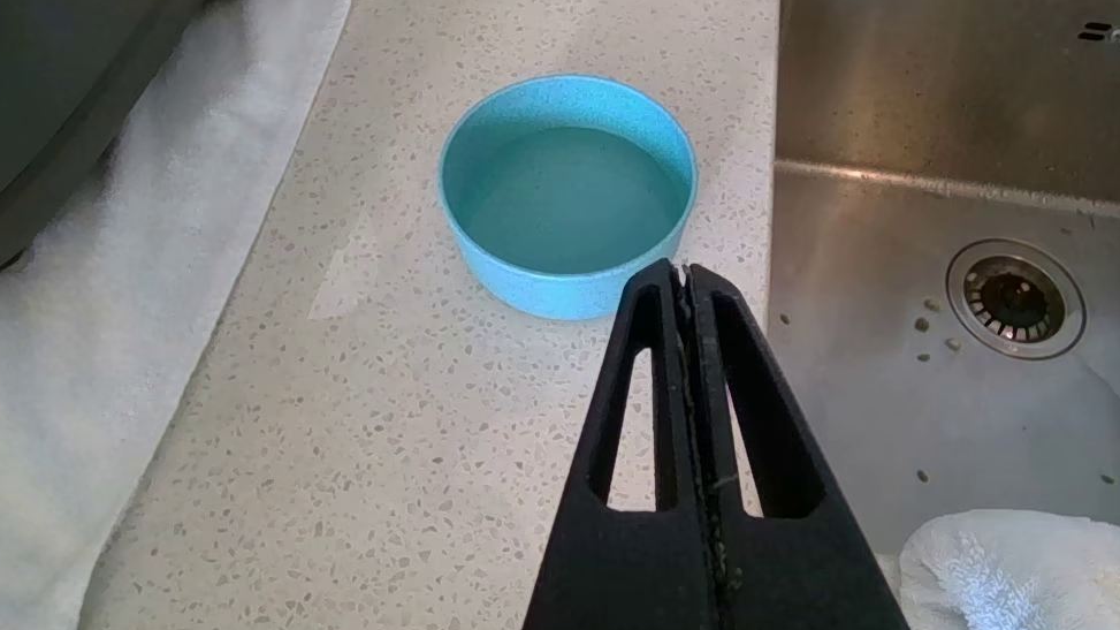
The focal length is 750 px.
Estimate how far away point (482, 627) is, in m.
0.284
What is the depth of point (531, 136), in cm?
37.6
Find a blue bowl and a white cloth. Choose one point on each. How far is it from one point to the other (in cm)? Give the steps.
Blue bowl: pixel (569, 179), depth ≈ 36.9 cm
White cloth: pixel (32, 366), depth ≈ 32.3 cm
Gap across the image ≈ 24.9 cm
Depth gap = 36.9 - 32.3 = 4.6 cm
Straight-line distance = √(gap across the image² + depth gap²) = √(24.9² + 4.6²) = 25.3 cm
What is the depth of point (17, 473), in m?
0.303
